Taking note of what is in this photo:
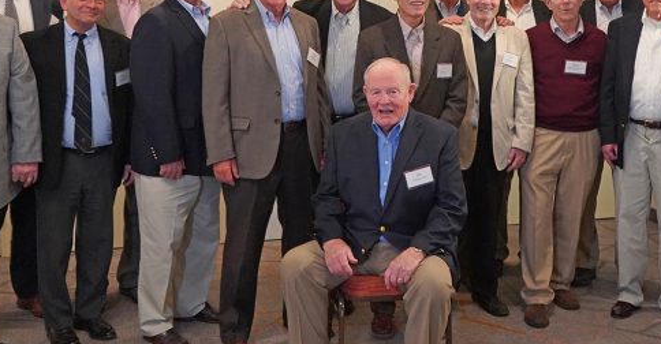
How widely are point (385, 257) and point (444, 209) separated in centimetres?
29

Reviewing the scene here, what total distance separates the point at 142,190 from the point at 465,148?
4.93 ft

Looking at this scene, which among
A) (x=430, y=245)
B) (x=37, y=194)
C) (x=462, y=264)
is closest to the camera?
(x=430, y=245)

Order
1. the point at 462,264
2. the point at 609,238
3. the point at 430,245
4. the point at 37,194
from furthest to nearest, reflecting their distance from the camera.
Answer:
1. the point at 609,238
2. the point at 462,264
3. the point at 37,194
4. the point at 430,245

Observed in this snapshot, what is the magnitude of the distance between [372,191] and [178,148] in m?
0.87

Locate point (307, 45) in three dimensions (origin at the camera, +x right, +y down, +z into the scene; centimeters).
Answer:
(-10, -54, 356)

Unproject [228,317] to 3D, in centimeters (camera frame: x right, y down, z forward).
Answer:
(-43, 62, 358)

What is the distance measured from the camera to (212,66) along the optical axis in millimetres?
3379

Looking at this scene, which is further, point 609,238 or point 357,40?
point 609,238

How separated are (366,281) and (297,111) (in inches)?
32.9

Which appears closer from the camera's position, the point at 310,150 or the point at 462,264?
the point at 310,150

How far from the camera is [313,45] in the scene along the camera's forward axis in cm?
359

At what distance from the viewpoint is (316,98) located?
3.56 m

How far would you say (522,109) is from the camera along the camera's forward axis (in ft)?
13.1

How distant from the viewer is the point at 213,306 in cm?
431

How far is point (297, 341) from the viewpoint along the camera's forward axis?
3.12 meters

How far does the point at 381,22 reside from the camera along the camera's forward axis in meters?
3.82

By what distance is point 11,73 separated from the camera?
343 cm

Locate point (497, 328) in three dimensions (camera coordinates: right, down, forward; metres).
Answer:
(0.79, 0.74, 3.96)

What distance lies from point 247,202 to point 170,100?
1.73 feet

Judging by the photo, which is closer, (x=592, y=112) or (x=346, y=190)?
(x=346, y=190)

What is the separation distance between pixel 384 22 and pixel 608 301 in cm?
192

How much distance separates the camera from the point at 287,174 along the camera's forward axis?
355 centimetres
